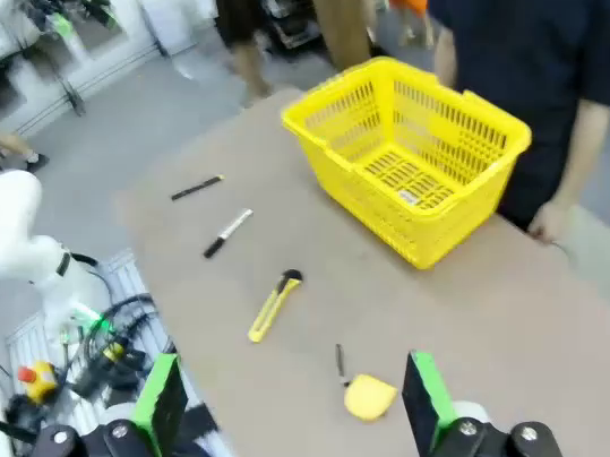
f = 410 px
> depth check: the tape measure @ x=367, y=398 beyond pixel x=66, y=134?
No
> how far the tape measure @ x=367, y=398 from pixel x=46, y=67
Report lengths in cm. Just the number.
406.9
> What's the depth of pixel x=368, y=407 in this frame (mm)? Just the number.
514
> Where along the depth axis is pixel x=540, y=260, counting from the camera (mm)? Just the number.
613
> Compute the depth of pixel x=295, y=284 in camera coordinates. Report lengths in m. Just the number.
0.688
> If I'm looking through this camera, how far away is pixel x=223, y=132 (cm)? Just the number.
104.5
